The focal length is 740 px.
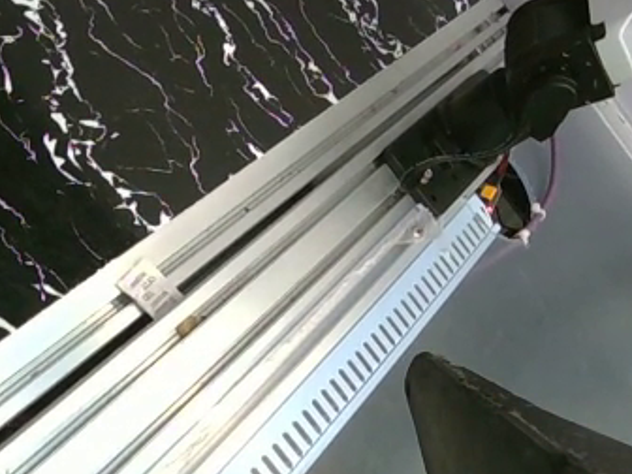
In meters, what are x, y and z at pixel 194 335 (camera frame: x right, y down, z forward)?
(-0.073, 0.059, 0.431)

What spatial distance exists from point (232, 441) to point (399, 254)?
0.710 ft

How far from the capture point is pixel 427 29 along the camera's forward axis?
72.8 centimetres

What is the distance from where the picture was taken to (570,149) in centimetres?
79.8

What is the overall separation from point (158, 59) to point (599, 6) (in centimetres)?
31.0

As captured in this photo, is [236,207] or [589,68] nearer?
[236,207]

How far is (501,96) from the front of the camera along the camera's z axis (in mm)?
608

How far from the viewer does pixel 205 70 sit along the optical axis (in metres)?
0.526

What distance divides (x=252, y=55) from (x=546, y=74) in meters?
0.214

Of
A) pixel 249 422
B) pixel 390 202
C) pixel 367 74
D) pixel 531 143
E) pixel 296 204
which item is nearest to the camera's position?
pixel 249 422

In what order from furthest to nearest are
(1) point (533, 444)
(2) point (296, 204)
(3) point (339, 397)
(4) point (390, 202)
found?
(4) point (390, 202)
(2) point (296, 204)
(3) point (339, 397)
(1) point (533, 444)

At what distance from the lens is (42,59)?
1.451 feet

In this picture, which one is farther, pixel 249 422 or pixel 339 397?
pixel 339 397

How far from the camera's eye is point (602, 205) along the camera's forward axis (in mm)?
791

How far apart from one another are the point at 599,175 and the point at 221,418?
0.549 metres

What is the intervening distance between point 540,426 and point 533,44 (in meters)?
0.508

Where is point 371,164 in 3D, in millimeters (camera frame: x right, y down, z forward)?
(42, -57, 597)

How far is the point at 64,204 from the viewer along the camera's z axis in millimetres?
412

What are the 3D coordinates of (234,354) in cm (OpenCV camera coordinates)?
(-5.0, 7.2, 44.4)

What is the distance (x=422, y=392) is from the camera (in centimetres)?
14.6

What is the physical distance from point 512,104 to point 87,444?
0.410m

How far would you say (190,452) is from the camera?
0.398 m

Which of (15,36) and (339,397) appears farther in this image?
(339,397)
